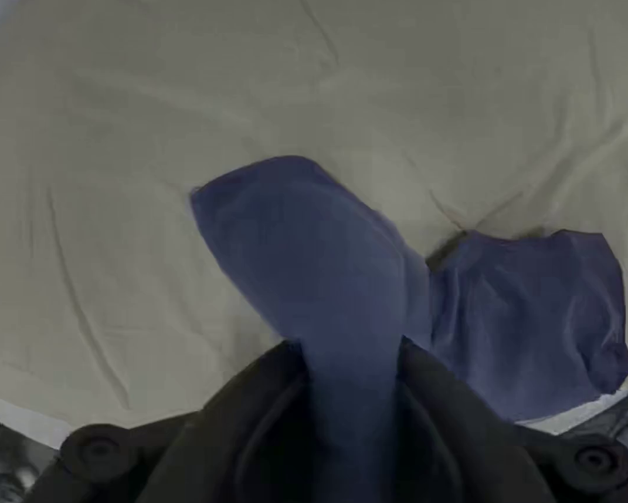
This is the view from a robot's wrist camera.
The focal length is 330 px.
- depth at point <376, 202>: 288mm
- distance point <564, 114> to point <527, 112>: 59mm
- camera depth of point <498, 193>: 283mm
- point <382, 200> depth from viewpoint: 288mm
- point <527, 112> depth (from camera): 303mm
- point <143, 372> distance to camera: 274mm
- measured distance point <143, 372> to point <382, 200>: 270mm
- point <239, 28> observed depth: 358mm
